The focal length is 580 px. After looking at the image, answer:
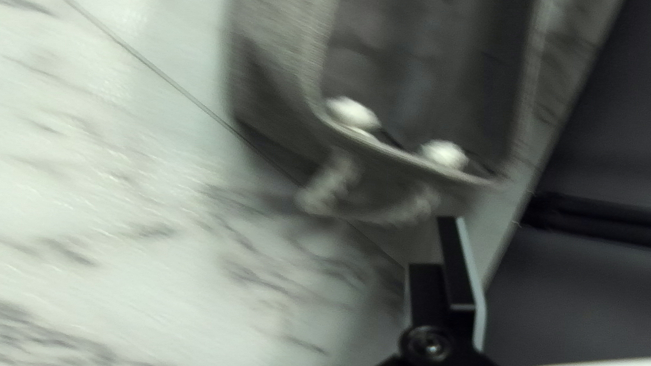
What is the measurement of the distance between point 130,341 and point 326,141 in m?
0.194

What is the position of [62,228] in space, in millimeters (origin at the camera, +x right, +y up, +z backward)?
(-164, -29, -380)

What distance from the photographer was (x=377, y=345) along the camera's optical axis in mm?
543

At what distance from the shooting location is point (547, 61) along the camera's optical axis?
0.649 m

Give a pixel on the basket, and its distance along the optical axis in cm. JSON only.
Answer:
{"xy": [278, 82], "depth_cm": 36.6}

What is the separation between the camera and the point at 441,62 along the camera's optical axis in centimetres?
53.7

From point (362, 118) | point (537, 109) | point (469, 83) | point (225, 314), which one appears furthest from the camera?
point (537, 109)

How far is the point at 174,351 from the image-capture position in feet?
1.405

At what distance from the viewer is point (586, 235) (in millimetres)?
606

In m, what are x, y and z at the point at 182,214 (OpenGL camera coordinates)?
(-0.100, -0.023, -0.424)

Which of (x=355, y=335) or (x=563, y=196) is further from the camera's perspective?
(x=563, y=196)

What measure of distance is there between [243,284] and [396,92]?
0.699 ft

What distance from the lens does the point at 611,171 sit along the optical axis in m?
0.635

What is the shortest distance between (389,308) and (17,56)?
0.359m

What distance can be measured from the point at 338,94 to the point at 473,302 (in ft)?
1.271

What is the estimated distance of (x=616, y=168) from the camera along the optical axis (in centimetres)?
63.2

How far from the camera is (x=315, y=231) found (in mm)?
490
